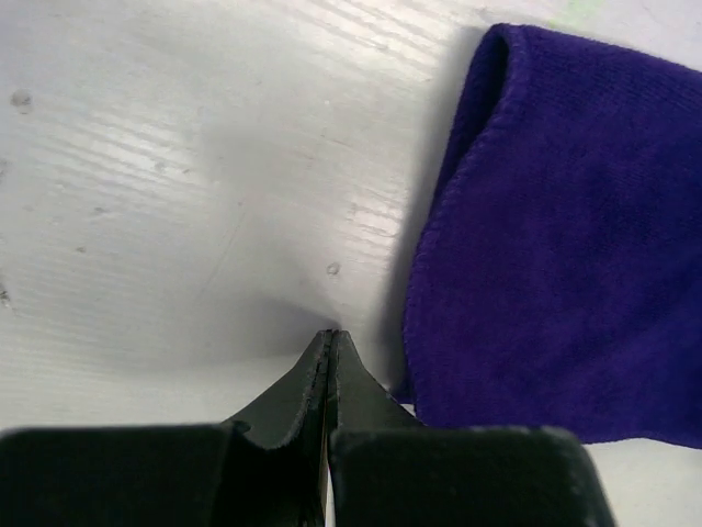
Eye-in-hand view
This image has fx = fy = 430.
In camera coordinates, the dark purple towel located at column 572, row 221 has a depth of 144 millimetres.
The camera is separated from pixel column 20, row 65 by 100 millimetres.
The depth of pixel column 377, row 141 is 124 millimetres.
Judging by eye, pixel column 136, row 114 is 109 millimetres from the camera.
From the viewpoint of this photo, pixel column 656, row 165 is 139 millimetres away.
The depth of pixel column 591, row 236 is 148 millimetres.
The distance separating pixel column 136, row 114 and pixel column 377, row 141 is roughly 65 millimetres.
The estimated distance from pixel column 656, row 165 to the dark purple towel located at column 572, row 221 is 32 millimetres.
